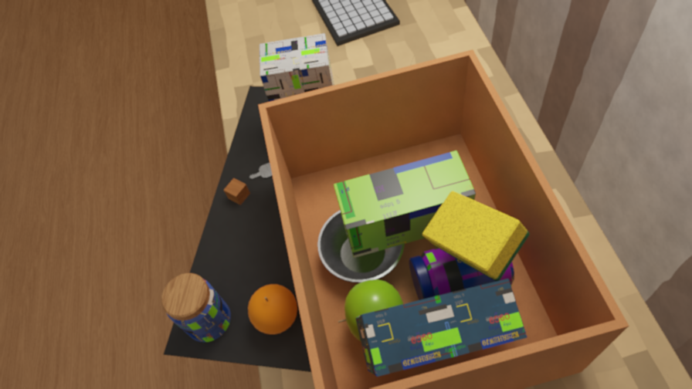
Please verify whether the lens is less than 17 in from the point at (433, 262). No.
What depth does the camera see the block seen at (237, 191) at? Its depth is about 31.7 in.
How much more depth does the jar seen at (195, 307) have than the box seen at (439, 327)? Roughly 3.9 in.
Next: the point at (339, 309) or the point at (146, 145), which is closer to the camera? The point at (339, 309), it seems.
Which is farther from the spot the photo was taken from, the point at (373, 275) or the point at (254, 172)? The point at (254, 172) is further away.
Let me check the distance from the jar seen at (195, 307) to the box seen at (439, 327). Somewhere around 11.6 in.
